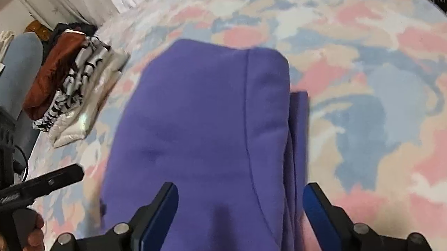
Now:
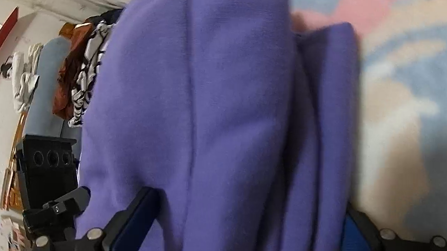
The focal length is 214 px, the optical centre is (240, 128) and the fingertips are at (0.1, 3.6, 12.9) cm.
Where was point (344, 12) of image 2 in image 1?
[303, 84]
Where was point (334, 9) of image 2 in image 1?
[297, 82]
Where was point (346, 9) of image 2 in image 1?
[304, 82]
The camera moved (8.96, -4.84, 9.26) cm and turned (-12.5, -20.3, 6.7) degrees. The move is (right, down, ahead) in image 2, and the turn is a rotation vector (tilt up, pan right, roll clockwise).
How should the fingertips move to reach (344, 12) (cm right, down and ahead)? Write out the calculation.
Match in image 1: (303, 84)
Lens distortion: too large to triangulate
Estimated depth ≈ 11.8 cm
Right of the camera ≈ 7.1 cm
Down from the camera ≈ -8.0 cm
From the fingertips = (right, down, depth) - fingertips = (7.1, -8.0, 11.8) - (0.1, 3.6, 12.9) = (7.0, -11.6, -1.1) cm
Between the fingers? no
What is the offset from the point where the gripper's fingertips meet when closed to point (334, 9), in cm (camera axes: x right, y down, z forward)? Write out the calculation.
Match in image 1: (297, 82)
Lens distortion: too large to triangulate
Estimated depth ≈ 12.4 cm
Right of the camera ≈ 6.7 cm
Down from the camera ≈ -8.4 cm
From the fingertips = (right, down, depth) - fingertips = (6.7, -8.4, 12.4) - (0.1, 3.6, 12.9) = (6.6, -12.0, -0.5) cm
Between the fingers? no
